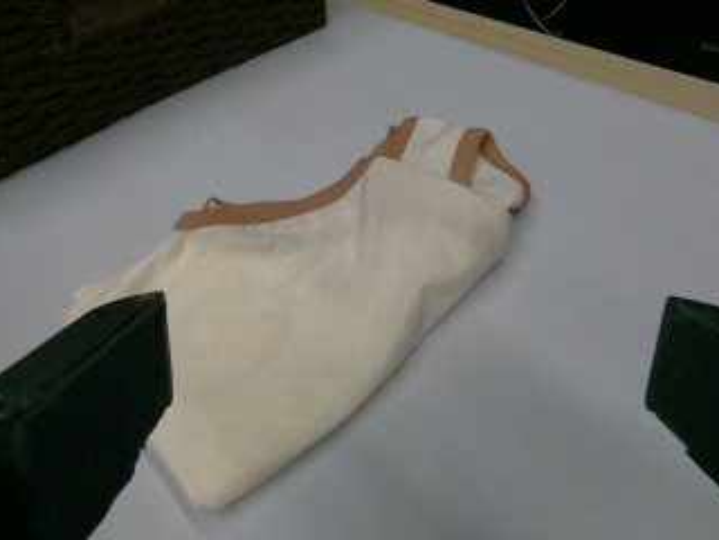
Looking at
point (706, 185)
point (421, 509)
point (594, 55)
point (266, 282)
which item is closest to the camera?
point (421, 509)

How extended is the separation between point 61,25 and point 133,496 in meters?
0.303

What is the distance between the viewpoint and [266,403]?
21.9cm

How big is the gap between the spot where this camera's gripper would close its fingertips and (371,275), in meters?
0.138

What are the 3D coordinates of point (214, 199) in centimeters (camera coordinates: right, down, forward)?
(-8.9, -4.3, 29.9)

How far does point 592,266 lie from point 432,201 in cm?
9.4

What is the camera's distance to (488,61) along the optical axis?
1.353 ft

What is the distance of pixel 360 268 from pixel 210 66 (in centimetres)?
27.0

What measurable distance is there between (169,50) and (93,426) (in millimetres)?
390

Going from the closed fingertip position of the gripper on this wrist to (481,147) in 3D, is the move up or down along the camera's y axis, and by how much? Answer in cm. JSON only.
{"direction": "up", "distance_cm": 8.3}

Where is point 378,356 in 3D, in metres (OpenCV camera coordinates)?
(0.009, 0.040, 0.226)

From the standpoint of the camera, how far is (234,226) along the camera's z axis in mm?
278

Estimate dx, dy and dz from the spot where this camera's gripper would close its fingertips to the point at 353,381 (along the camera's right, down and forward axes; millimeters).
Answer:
(-11, 44, 109)

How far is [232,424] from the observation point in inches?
8.37

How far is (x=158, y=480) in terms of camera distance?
206mm

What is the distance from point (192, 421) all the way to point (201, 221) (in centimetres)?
11.4

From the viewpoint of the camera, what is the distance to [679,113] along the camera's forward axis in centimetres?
34.9

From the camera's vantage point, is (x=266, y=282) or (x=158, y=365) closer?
(x=158, y=365)

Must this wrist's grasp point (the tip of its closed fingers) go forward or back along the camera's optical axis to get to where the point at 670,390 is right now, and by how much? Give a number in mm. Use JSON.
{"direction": "back", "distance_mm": 35}

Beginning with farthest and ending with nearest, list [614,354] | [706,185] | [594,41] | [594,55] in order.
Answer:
[594,41], [594,55], [706,185], [614,354]

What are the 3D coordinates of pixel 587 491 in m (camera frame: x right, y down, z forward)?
(0.091, 0.088, 0.193)

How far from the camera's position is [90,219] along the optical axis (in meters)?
0.316

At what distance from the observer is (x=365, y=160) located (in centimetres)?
29.4

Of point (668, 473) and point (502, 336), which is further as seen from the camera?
point (502, 336)

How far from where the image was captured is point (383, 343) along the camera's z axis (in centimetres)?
22.9

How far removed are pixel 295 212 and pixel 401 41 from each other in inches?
9.67

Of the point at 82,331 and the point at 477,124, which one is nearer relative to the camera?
the point at 82,331
